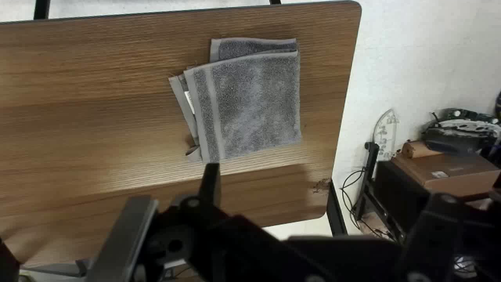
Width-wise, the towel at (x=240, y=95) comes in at 188 mm.
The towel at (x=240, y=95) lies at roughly 445 mm from the camera.
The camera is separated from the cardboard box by 1169 mm.
